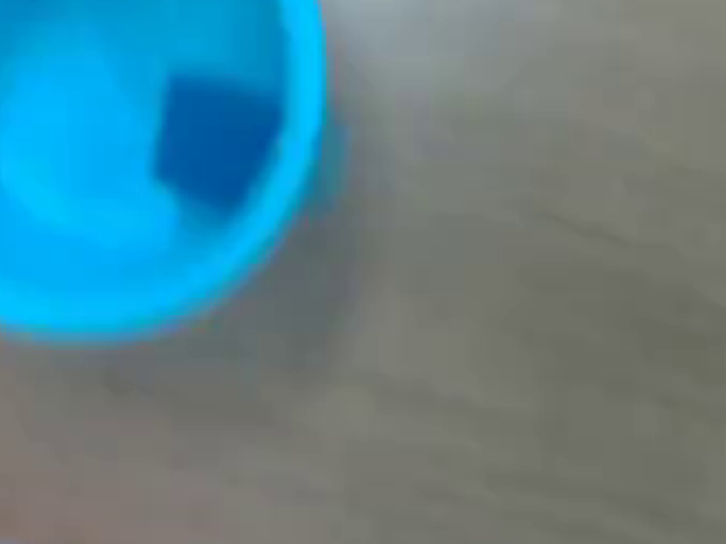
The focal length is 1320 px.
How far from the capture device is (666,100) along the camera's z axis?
1.052 feet

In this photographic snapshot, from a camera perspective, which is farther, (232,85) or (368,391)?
(368,391)

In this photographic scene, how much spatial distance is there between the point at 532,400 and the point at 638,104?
7.8 cm

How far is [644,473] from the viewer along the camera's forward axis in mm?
331

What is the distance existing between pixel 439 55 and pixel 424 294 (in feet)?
0.195

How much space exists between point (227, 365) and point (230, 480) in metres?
0.030

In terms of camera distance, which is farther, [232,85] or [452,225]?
[452,225]

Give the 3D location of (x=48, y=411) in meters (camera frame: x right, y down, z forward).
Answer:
(-0.079, 0.035, 0.341)

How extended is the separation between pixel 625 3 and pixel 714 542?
13.8 cm

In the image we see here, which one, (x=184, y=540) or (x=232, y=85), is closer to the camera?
(x=232, y=85)

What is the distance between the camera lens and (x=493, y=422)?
0.333 meters

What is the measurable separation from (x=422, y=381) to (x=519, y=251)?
0.135ft

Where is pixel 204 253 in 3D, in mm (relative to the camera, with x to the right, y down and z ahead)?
(-31, -4, 263)

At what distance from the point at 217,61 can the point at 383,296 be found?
70mm

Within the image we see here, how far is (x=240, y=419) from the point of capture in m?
0.337

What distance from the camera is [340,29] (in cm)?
32.5

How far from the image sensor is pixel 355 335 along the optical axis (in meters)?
0.333

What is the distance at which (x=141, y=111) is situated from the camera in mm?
324

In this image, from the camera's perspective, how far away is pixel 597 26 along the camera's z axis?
32.0cm

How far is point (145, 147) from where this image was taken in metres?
0.325

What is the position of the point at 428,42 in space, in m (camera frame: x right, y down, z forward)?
(0.016, -0.056, 0.324)
